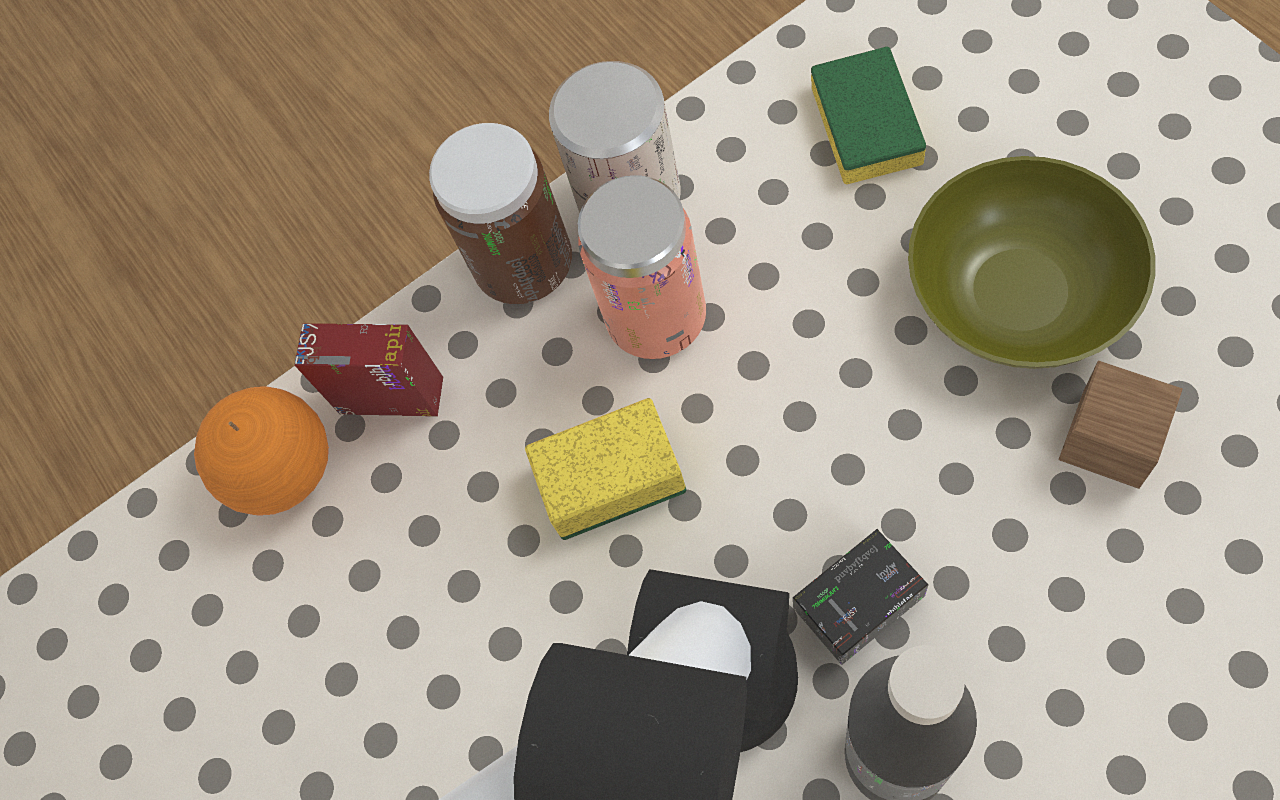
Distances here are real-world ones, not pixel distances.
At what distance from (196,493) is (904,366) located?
480 mm

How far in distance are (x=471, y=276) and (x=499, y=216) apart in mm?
125

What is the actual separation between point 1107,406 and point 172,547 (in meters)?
0.601

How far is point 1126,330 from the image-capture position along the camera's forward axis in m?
0.766

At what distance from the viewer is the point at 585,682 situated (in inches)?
18.48

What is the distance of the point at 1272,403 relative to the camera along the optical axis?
784 mm

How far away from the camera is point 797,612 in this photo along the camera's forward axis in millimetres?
769

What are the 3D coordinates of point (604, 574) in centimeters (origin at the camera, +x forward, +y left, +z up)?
(79.8, 2.2, -11.0)

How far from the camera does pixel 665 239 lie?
29.09 inches

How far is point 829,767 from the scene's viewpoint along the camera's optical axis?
2.414 ft

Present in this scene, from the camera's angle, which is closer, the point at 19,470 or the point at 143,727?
the point at 143,727

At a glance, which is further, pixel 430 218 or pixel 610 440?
pixel 430 218

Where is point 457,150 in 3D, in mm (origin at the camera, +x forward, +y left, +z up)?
(789, 113, 155)

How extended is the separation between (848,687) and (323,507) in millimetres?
359

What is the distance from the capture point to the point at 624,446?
0.789 meters

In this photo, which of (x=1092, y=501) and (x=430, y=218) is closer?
(x=1092, y=501)

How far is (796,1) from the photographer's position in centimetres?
205.6
